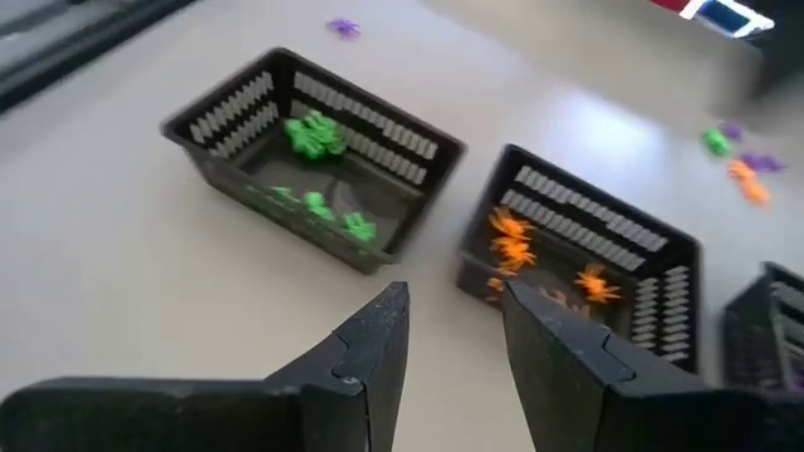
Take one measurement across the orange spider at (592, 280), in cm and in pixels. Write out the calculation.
Real size ≈ 2.6 cm
Edges: (585, 270), (607, 299)
Size in pixels = √((607 − 585)² + (299 − 270)²) = 36 px
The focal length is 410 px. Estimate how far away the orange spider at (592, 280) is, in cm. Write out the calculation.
Depth = focal length × real size ÷ size in pixels = 410 × 2.6 ÷ 36 = 29.6 cm
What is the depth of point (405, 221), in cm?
30.6
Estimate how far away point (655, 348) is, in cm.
26.6
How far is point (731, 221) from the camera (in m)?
0.408
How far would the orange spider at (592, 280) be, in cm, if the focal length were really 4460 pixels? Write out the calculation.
Depth = focal length × real size ÷ size in pixels = 4460 × 2.6 ÷ 36 = 322.1 cm
